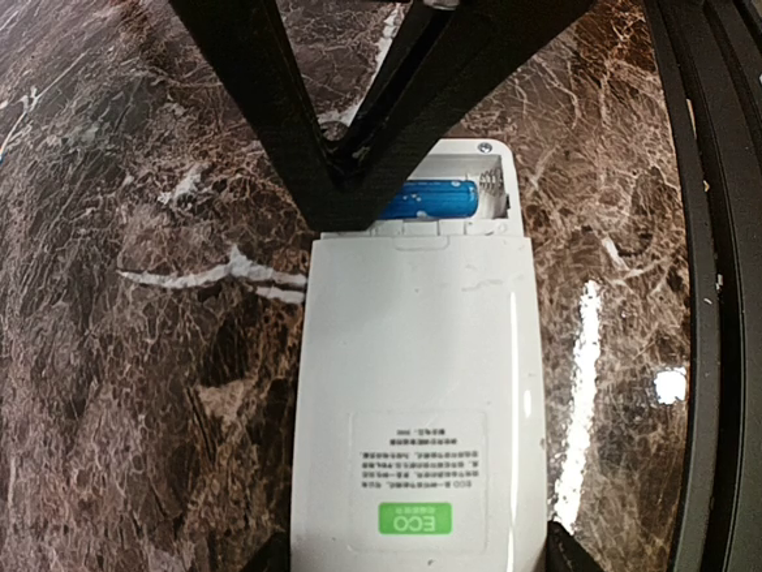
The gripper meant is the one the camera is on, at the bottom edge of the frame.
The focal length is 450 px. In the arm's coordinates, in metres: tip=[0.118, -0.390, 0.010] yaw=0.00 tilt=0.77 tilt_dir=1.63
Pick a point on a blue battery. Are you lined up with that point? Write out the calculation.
Blue battery: at (423, 198)
Where the gripper would land, going straight down: (416, 551)
Offset right in the picture ~ 0.004 m
Offset up in the picture ~ 0.084 m
Picture right, in the arm's axes = (cos(yaw), sin(yaw)) = (cos(0.00), sin(0.00)) = (1.000, 0.000)
Picture up, in the arm's axes = (-sin(yaw), cos(yaw)) = (0.000, 1.000)
Move = offset right * picture right + offset up * picture up = 0.004 * (1.000, 0.000) + 0.084 * (0.000, 1.000) = (0.004, 0.084) m
Goal = tip + move = (0.118, -0.390) + (0.004, 0.084) = (0.122, -0.306) m
Distance to move = sqrt(0.004**2 + 0.084**2) = 0.084 m
Lined up (within 0.02 m)? 0.084 >= 0.02, so no
